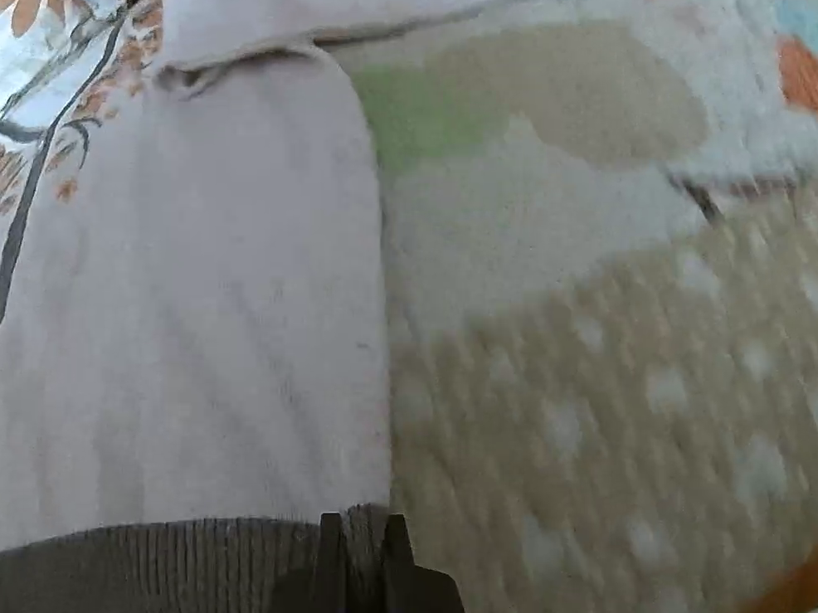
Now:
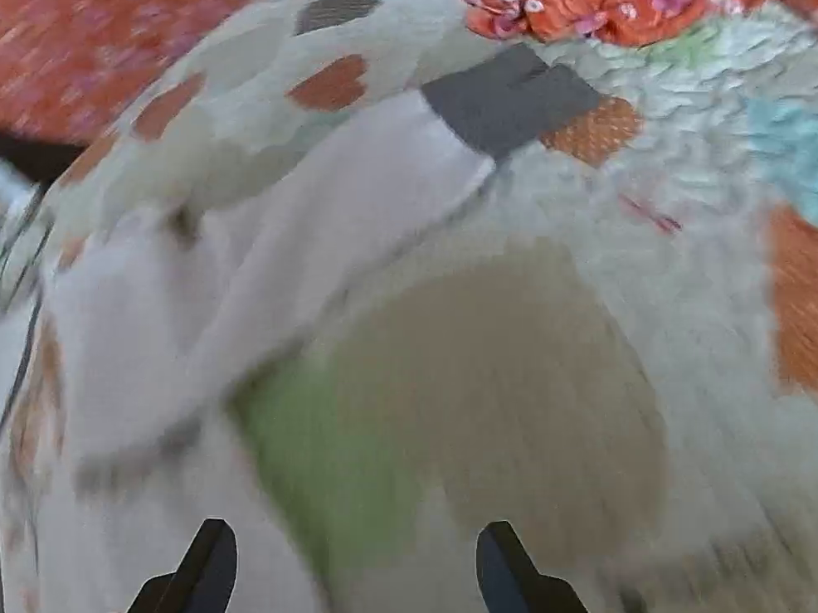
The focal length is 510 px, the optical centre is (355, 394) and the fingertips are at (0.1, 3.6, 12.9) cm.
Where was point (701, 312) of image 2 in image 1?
[730, 69]
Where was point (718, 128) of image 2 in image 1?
[748, 3]
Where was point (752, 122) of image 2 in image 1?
[776, 8]
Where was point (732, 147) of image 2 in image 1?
[758, 13]
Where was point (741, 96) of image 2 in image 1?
out of view
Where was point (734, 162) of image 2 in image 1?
[758, 19]
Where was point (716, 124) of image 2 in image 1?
[747, 1]
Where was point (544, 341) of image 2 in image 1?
[607, 59]
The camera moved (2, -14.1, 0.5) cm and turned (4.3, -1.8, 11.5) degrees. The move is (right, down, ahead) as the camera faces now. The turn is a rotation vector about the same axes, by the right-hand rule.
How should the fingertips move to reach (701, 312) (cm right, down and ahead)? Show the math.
In image 1: (730, 69)
Lens distortion: too large to triangulate
Depth by eye ≈ 15.3 cm
Right of the camera ≈ 12.6 cm
Down from the camera ≈ -3.0 cm
Offset = (right, down, depth) − fingertips = (12.6, -3.0, 15.3) − (0.1, 3.6, 12.9) = (12.5, -6.6, 2.4) cm
Between the fingers? no
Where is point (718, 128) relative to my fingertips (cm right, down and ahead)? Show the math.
In image 1: (748, 3)
Lens distortion: too large to triangulate
Depth by eye ≈ 16.8 cm
Right of the camera ≈ 16.9 cm
Down from the camera ≈ -12.4 cm
Offset = (right, down, depth) − fingertips = (16.9, -12.4, 16.8) − (0.1, 3.6, 12.9) = (16.8, -16.0, 3.9) cm
Between the fingers? no
